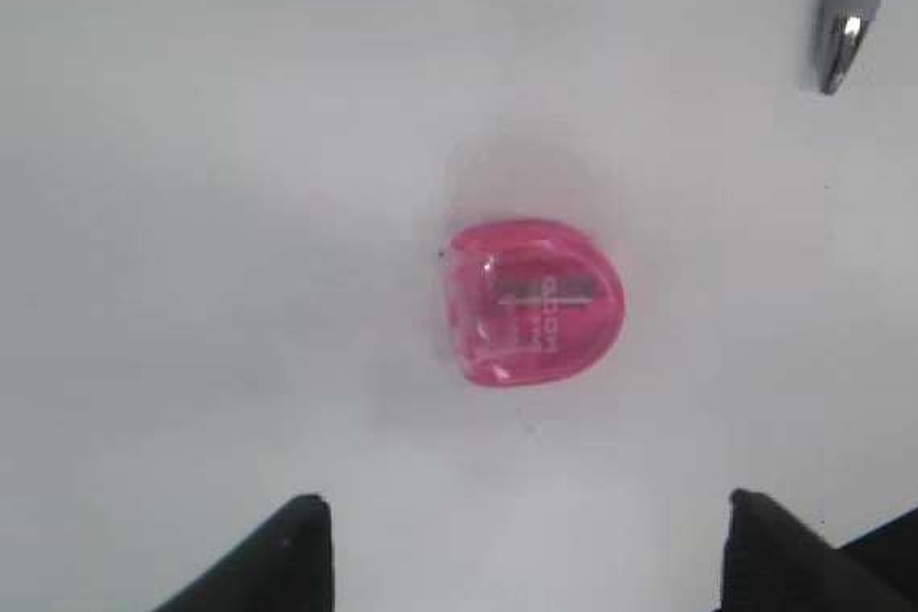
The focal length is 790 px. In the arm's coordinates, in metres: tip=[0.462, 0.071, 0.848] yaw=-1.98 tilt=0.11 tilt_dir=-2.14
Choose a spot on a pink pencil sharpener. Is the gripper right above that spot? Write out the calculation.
Pink pencil sharpener: pixel (535, 295)
Spot straight below the gripper: (497, 367)
Gap right in the picture ≈ 0.009 m
Gap up in the picture ≈ 0.018 m
Picture right, in the arm's axes = (cos(yaw), sin(yaw)) = (cos(-1.98), sin(-1.98)) = (-0.398, -0.917)
Picture up, in the arm's axes = (-sin(yaw), cos(yaw)) = (0.917, -0.398)
Move = gap right × picture right + gap up × picture up = 0.009 × (-0.398, -0.917) + 0.018 × (0.917, -0.398) = (0.013, -0.015) m
New position = tip + move = (0.462, 0.071) + (0.013, -0.015) = (0.475, 0.056) m
Length of the move = √(0.013² + (-0.015)²) = 0.01985 m
Lined up (within 0.02 m)? 0.01985 < 0.02, so yes
